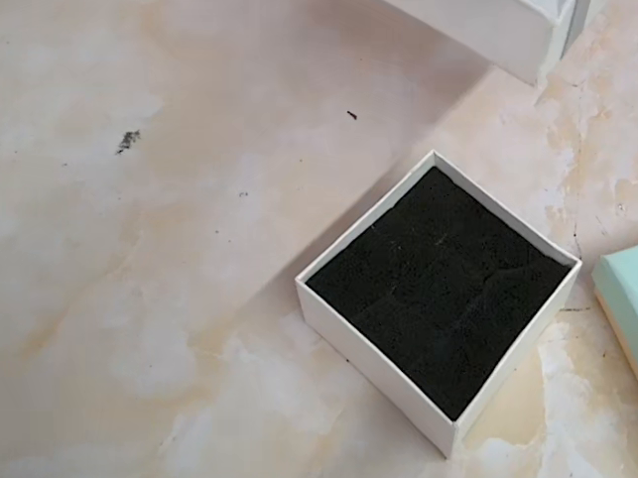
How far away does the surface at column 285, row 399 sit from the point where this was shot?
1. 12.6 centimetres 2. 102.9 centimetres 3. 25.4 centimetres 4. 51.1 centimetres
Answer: 3
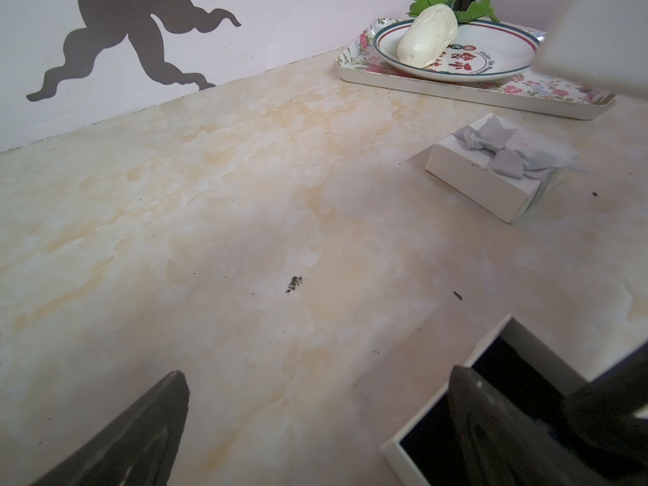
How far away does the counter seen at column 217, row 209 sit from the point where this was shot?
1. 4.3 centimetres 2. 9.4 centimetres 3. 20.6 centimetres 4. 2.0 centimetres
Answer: 3
